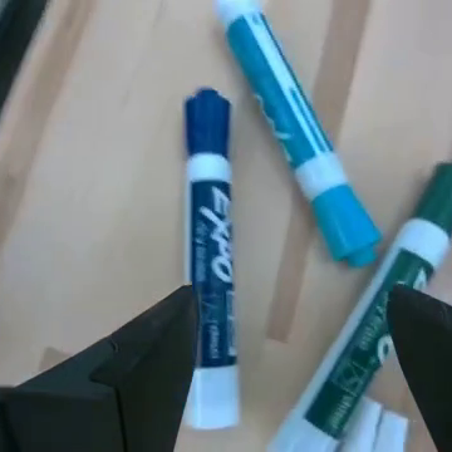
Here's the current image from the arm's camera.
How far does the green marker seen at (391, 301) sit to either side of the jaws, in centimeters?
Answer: right 2.4 cm
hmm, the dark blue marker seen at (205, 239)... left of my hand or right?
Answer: left
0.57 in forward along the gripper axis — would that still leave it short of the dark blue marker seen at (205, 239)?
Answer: yes
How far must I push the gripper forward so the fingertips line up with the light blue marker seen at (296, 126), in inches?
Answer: roughly 2.2 in
